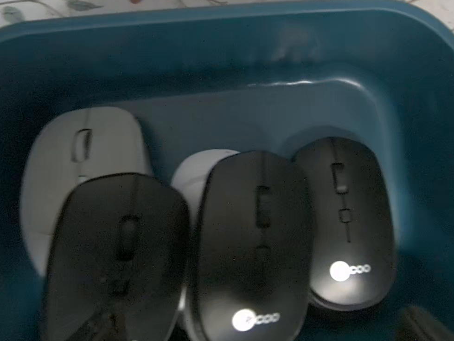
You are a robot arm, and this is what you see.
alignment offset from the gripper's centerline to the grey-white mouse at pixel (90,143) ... left 8.8 cm / up 1.4 cm
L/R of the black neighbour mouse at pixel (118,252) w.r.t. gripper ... left
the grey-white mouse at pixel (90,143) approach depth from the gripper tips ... 8.6 cm
